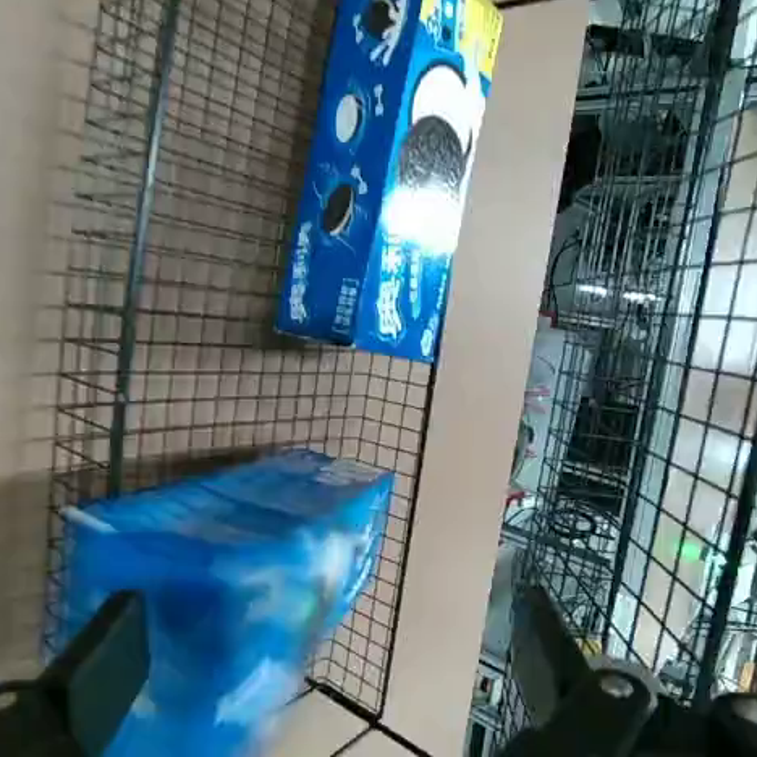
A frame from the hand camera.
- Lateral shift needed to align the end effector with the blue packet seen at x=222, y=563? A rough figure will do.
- 0.03 m left
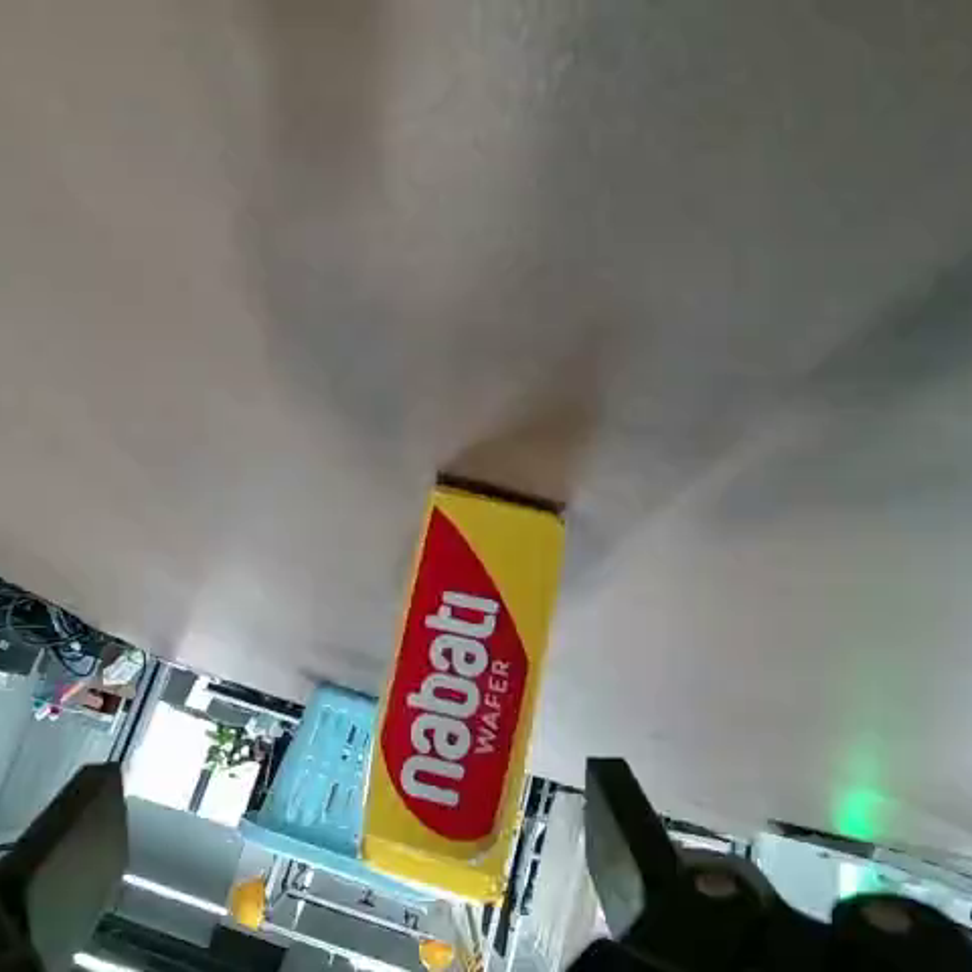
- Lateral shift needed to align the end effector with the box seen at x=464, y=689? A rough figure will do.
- 0.02 m right
